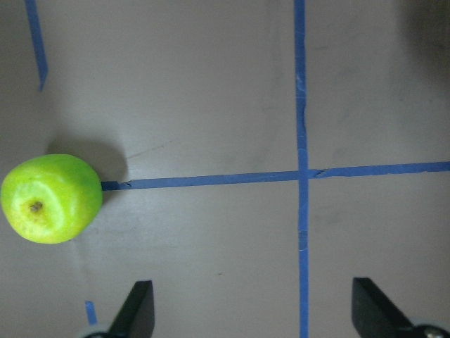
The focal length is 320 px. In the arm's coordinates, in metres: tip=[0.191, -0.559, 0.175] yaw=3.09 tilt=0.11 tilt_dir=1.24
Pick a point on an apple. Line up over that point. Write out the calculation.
Apple: at (50, 197)
Spot straight below the gripper: (243, 192)
Error right in the picture ≈ -0.166 m
Error up in the picture ≈ 0.013 m
Picture right, in the arm's axes = (cos(yaw), sin(yaw)) = (cos(3.09), sin(3.09)) = (-0.999, 0.052)
Picture up, in the arm's axes = (-sin(yaw), cos(yaw)) = (-0.052, -0.999)
Move = error right × picture right + error up × picture up = -0.166 × (-0.999, 0.052) + 0.013 × (-0.052, -0.999) = (0.165, -0.022) m
Target = tip + move = (0.191, -0.559) + (0.165, -0.022) = (0.356, -0.581) m
Length of the move = √(0.165² + (-0.022)²) = 0.166 m
Already lined up (within 0.02 m)? 0.166 ≥ 0.02, so no
